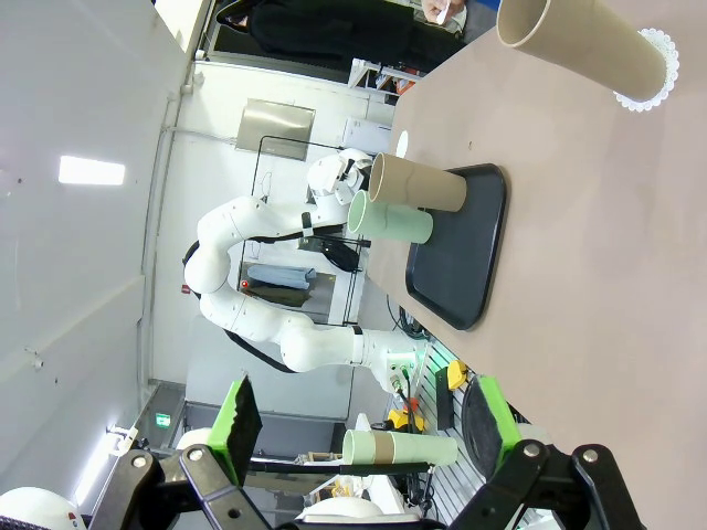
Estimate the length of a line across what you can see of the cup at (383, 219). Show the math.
Real size ≈ 17.2 cm
Edge pixels: (350, 208), (429, 236)
Size in pixels = √((429 − 350)² + (236 − 208)²) = 84 px
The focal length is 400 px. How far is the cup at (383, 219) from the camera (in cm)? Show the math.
Depth = focal length × real size / size in pixels = 400 × 17.2 / 84 = 81.9 cm
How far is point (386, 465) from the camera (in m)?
0.770
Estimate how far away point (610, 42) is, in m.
0.243
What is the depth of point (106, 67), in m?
2.348
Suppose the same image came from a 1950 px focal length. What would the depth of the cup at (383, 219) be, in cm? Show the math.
Depth = focal length × real size / size in pixels = 1950 × 17.2 / 84 = 399.3 cm
